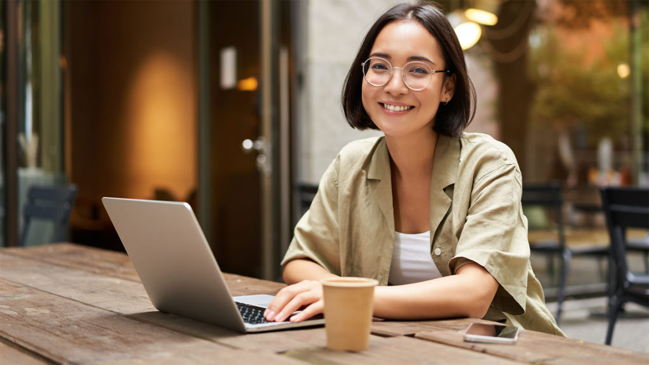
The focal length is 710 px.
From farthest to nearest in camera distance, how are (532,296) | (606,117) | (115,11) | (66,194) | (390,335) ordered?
(115,11)
(606,117)
(66,194)
(532,296)
(390,335)

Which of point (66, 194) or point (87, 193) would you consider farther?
point (87, 193)

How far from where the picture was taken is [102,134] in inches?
341

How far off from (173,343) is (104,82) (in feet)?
26.6

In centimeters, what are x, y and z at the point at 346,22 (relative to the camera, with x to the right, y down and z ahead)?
(13, -97, 434)

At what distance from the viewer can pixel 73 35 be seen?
28.4 ft

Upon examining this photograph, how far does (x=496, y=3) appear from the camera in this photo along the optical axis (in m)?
4.84

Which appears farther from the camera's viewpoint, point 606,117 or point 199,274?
point 606,117

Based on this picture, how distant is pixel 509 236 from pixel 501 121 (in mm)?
3571

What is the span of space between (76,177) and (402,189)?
7651 mm

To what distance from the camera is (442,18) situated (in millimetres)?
1577

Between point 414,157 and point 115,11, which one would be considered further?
point 115,11

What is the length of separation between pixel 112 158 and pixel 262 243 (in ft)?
15.3

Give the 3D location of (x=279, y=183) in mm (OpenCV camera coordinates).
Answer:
(-279, 6, 4457)

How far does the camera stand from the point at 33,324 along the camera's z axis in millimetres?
1174

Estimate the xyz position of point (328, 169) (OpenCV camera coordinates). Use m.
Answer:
(0.01, -0.03, 1.81)

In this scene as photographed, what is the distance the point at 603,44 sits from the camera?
528 cm

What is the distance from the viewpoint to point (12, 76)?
4.57m

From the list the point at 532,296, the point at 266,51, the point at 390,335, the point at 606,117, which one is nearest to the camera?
the point at 390,335

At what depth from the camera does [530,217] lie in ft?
15.7

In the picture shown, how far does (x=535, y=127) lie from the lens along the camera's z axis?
194 inches

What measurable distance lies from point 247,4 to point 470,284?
3.61 meters

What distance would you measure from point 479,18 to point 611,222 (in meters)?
2.29
